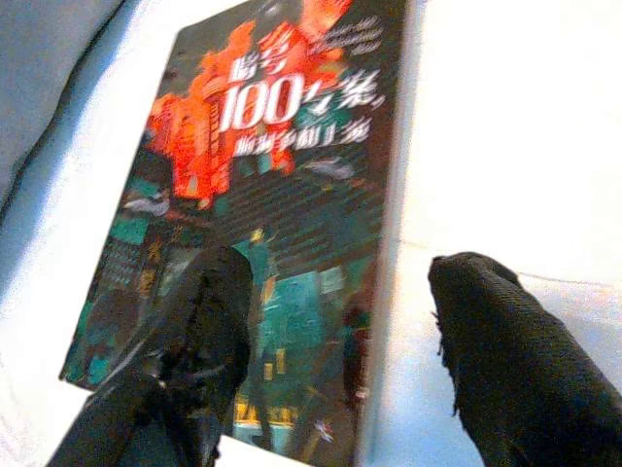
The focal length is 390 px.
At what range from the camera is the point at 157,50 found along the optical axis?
10.85 inches

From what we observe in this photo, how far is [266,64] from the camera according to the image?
21.2 centimetres

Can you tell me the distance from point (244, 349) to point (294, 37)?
0.575ft

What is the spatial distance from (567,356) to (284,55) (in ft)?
0.626

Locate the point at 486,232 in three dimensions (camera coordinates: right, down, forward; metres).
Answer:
(0.062, 0.000, 0.138)

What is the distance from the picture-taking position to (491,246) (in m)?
0.136

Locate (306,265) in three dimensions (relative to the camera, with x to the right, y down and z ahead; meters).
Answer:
(-0.001, 0.014, 0.162)

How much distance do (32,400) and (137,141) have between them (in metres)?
0.161

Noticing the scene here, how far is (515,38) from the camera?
157mm

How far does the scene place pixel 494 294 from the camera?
0.243ft

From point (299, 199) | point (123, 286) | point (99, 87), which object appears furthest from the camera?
point (99, 87)

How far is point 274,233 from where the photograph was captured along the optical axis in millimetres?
176

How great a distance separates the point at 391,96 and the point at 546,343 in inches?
4.91

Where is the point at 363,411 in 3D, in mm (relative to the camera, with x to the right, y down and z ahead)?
(19, 61, 134)

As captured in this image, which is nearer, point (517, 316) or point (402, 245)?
point (517, 316)

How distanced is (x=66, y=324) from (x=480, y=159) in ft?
0.780

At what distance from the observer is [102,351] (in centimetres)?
21.3

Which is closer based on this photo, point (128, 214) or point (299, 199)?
point (299, 199)

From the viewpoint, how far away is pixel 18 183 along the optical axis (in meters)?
0.304

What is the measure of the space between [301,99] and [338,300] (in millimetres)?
100

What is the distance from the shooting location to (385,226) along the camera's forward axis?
150 mm

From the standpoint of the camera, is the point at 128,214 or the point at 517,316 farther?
the point at 128,214

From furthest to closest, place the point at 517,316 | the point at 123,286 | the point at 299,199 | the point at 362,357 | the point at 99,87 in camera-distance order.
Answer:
the point at 99,87, the point at 123,286, the point at 299,199, the point at 362,357, the point at 517,316
